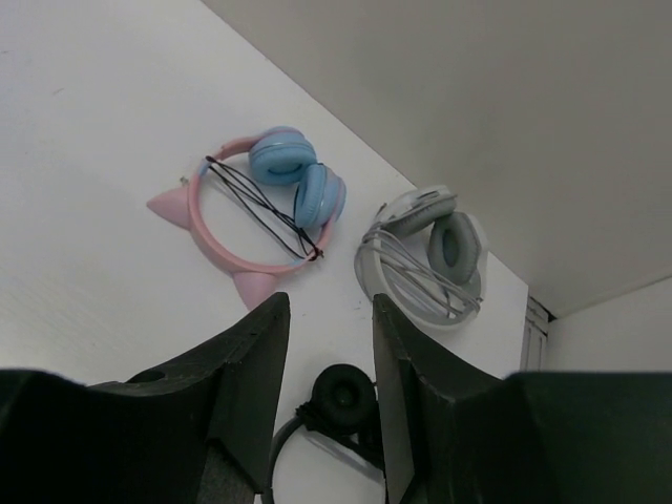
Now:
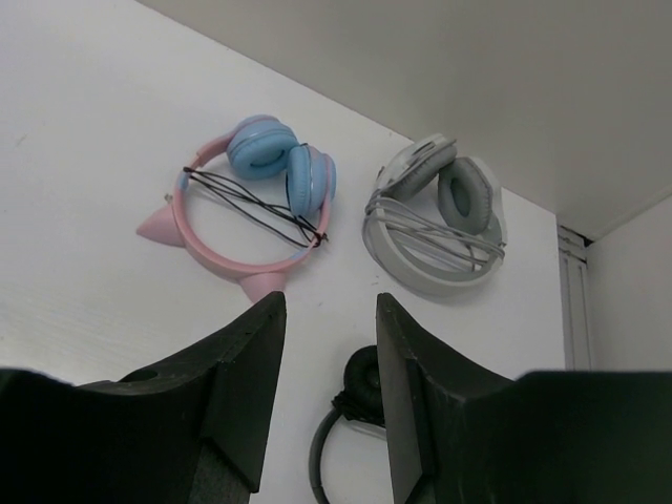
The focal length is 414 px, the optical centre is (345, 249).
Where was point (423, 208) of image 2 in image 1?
[414, 249]
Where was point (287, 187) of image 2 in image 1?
[296, 199]
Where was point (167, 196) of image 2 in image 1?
[183, 179]
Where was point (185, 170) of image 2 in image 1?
[207, 159]
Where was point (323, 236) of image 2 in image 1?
[320, 252]
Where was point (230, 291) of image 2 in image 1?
[223, 283]
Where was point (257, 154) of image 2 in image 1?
[278, 162]
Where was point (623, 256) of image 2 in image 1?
[581, 337]
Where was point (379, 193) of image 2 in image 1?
[379, 226]
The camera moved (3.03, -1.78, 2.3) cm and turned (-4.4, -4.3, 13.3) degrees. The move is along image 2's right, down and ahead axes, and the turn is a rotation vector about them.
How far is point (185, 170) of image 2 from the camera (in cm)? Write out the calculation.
In image 1: (207, 159)
Lens distortion: small
Without the rotation = (207, 159) rotated by (4.4, 4.3, -13.3) degrees = (218, 159)
Disparity in x = 218 - 185 = 33 px
Pixels from centre = 218 - 345 = -127 px
Depth = (focal length × move right - pixels from centre × move ahead) / disparity = (414 × 3.03 - (-127) × 2.3) / 33 = (1254.42 - (-292.1)) / 33 = 1546.52 / 33 = 46.9 cm
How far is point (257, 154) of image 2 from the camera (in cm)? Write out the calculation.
In image 1: (278, 162)
Lens distortion: small
Without the rotation = (278, 162) rotated by (4.4, 4.3, -13.3) degrees = (286, 144)
Disparity in x = 286 - 257 = 29 px
Pixels from centre = 286 - 345 = -59 px
Depth = (focal length × move right - pixels from centre × move ahead) / disparity = (414 × 3.03 - (-59) × 2.3) / 29 = (1254.42 - (-135.7)) / 29 = 1390.12 / 29 = 47.9 cm
